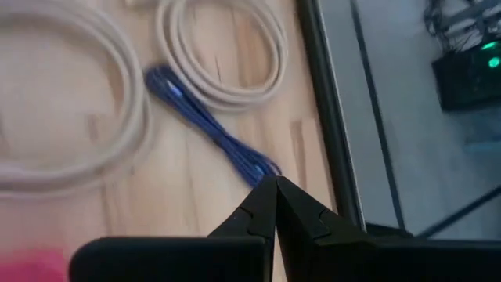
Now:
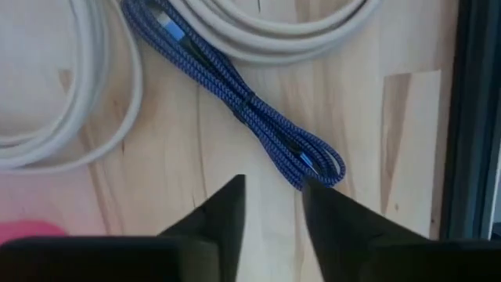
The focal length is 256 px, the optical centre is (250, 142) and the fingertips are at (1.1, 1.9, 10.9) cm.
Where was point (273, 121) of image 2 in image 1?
[238, 146]
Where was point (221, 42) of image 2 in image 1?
[204, 98]
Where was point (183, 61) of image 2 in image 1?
[184, 109]
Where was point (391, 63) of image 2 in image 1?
[291, 115]
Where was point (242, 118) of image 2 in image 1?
[220, 144]
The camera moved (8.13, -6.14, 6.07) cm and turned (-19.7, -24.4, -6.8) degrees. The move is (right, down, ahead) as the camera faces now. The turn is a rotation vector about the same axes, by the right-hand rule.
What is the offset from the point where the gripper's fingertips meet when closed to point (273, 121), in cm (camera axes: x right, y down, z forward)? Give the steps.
In image 1: (238, 146)
Lens distortion: small
Corrected for the turn = (238, 146) rotated by (19.7, 24.4, 6.8) degrees = (361, 56)
Disparity in x = 361 - 273 = 88 px
Pixels from centre = 361 - 250 = 111 px
Depth = (focal length * move right - pixels from centre * move ahead) / disparity = (256 * 8.13 - 111 * 6.07) / 88 = (2081.28 - 673.77) / 88 = 1407.51 / 88 = 16.0 cm
Right of the camera = (x - centre x) * depth / focal length = (273 - 250) * 16.0 / 256 = 1.4 cm
Down from the camera = (y - centre y) * depth / focal length = (121 - 142) * 16.0 / 256 = -1.3 cm
Offset = (right, down, depth) - fingertips = (1.4, -1.3, 16.0) - (1.1, 1.9, 10.9) = (0.3, -3.2, 5.1) cm
Between the fingers? no
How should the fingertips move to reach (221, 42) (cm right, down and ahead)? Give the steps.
In image 1: (204, 98)
Lens distortion: small
Corrected for the turn = (204, 98) rotated by (19.7, 24.4, 6.8) degrees = (330, -5)
Disparity in x = 330 - 221 = 109 px
Pixels from centre = 330 - 250 = 80 px
Depth = (focal length * move right - pixels from centre * move ahead) / disparity = (256 * 8.13 - 80 * 6.07) / 109 = (2081.28 - 485.6) / 109 = 1595.68 / 109 = 14.6 cm
Right of the camera = (x - centre x) * depth / focal length = (221 - 250) * 14.6 / 256 = -1.7 cm
Down from the camera = (y - centre y) * depth / focal length = (42 - 142) * 14.6 / 256 = -5.7 cm
Offset = (right, down, depth) - fingertips = (-1.7, -5.7, 14.6) - (1.1, 1.9, 10.9) = (-2.8, -7.6, 3.7) cm
Between the fingers? no
